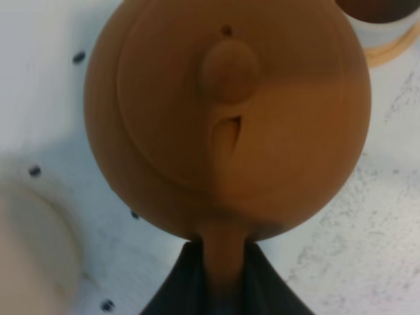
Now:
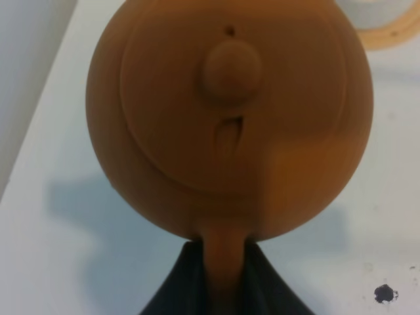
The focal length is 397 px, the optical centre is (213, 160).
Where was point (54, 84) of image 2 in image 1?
out of view
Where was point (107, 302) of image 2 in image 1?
out of view
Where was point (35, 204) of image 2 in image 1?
out of view
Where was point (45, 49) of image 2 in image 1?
out of view
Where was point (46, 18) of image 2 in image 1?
out of view
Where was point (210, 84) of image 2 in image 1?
moved
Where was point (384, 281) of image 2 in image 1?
out of view
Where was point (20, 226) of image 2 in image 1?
out of view
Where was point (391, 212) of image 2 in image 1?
out of view
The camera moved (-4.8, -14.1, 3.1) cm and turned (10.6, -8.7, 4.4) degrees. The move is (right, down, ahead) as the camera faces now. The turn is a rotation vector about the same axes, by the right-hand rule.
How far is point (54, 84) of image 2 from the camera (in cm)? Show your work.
Same point in image 1: out of view, so can't triangulate
Depth: about 28.8 cm
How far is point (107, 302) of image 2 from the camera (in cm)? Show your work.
Same point in image 1: out of view, so can't triangulate
Depth: about 25.5 cm
